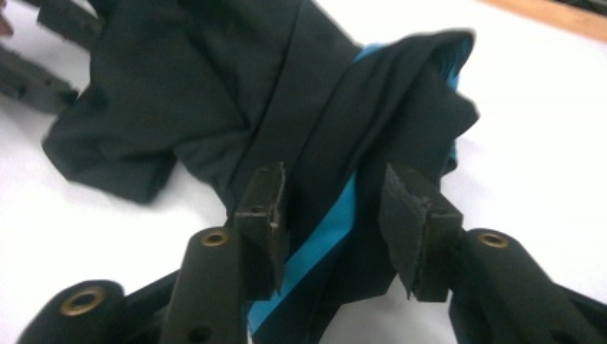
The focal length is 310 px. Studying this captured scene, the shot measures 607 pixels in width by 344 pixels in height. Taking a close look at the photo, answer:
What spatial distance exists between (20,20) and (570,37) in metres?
0.44

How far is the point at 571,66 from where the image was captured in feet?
0.76

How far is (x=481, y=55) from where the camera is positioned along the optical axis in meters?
0.24

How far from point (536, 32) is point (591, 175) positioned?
14.9 centimetres

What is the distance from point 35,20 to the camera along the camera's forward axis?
0.807 ft

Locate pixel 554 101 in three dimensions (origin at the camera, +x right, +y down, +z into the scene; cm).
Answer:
(16.9, -4.7, 20.7)

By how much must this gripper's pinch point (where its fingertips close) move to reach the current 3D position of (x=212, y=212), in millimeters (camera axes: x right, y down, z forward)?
(-52, 13, 37)

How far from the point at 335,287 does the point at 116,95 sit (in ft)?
0.48

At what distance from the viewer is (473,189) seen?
0.16m

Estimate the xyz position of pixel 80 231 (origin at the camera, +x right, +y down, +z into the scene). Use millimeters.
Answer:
(-105, 28, 146)

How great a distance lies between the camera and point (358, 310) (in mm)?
116

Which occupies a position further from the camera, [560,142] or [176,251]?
[560,142]

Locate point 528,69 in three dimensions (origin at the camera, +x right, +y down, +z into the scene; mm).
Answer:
(166, -75, 227)

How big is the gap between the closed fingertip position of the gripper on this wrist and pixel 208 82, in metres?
0.10

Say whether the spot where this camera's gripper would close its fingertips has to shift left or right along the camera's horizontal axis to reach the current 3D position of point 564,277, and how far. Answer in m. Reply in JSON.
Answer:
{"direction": "right", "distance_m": 0.108}

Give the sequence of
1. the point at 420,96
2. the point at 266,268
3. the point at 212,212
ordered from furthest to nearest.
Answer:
the point at 212,212, the point at 420,96, the point at 266,268

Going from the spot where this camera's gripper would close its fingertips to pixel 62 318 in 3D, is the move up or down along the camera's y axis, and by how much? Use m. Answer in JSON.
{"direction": "down", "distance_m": 0.017}

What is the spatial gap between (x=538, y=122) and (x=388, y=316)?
0.527 feet

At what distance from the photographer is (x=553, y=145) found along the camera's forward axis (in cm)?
18.4

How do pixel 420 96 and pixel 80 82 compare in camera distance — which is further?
pixel 80 82

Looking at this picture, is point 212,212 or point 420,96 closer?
point 420,96

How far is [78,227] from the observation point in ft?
0.48

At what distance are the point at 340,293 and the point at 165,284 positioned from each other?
62 mm

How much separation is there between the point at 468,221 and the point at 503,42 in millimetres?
178

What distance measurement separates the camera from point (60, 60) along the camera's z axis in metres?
0.22

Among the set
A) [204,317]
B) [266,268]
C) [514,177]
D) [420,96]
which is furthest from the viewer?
[514,177]

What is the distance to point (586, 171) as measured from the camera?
0.569 feet
